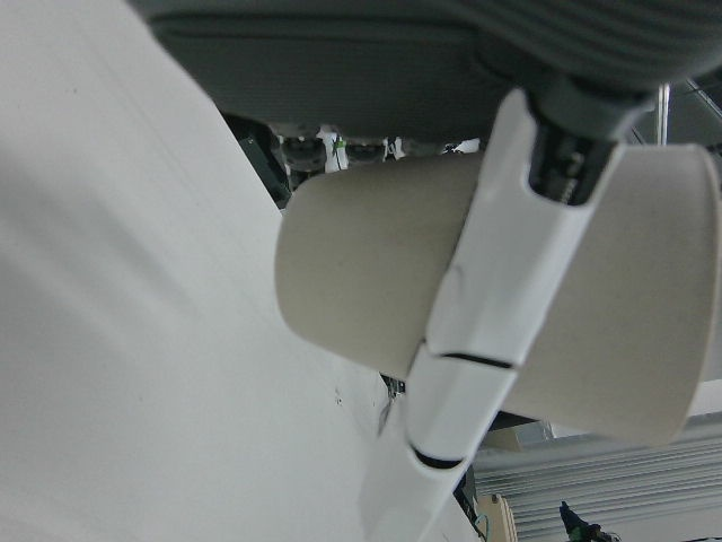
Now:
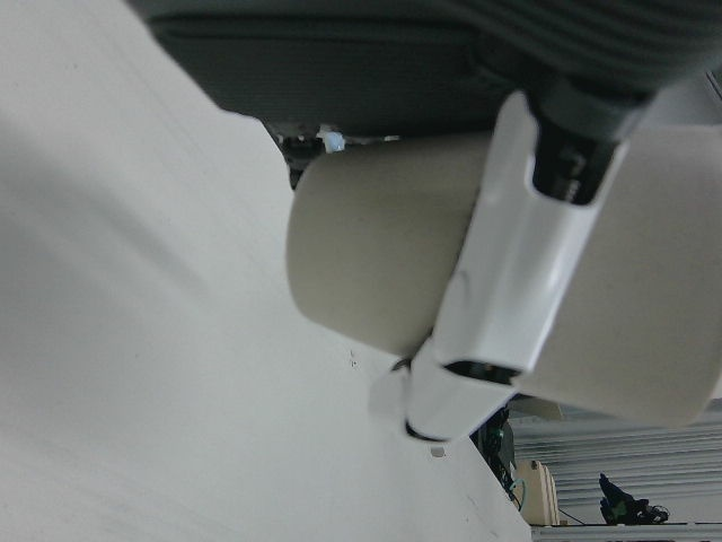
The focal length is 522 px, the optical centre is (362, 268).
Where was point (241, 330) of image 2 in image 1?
[235, 368]
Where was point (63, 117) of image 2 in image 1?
[59, 140]
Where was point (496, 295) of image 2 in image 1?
moved
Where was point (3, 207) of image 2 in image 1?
out of view
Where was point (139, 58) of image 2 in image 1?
[131, 82]
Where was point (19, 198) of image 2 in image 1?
[16, 225]
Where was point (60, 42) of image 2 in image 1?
[54, 61]
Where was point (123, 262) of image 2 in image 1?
[121, 296]
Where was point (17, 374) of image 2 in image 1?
[15, 423]
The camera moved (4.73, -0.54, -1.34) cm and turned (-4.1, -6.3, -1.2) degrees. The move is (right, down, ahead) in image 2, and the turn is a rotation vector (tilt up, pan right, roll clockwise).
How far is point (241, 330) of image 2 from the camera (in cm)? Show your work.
In image 1: (235, 368)
Lens distortion: small
Corrected for the turn = (235, 368) rotated by (4.1, 6.3, 1.2) degrees = (294, 326)
Shift in x = 294 - 241 = 53 px
Pixels from centre = 294 - 362 = -68 px
Depth = (focal length × move right - pixels from centre × move ahead) / shift = (522 × 4.73 - (-68) × (-1.34)) / 53 = (2469.06 - 91.12) / 53 = 2377.94 / 53 = 44.9 cm
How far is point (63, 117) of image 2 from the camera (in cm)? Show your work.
In image 1: (59, 140)
Lens distortion: small
Corrected for the turn = (59, 140) rotated by (4.1, 6.3, 1.2) degrees = (129, 102)
Shift in x = 129 - 63 = 66 px
Pixels from centre = 129 - 362 = -233 px
Depth = (focal length × move right - pixels from centre × move ahead) / shift = (522 × 4.73 - (-233) × (-1.34)) / 66 = (2469.06 - 312.22) / 66 = 2156.84 / 66 = 32.7 cm
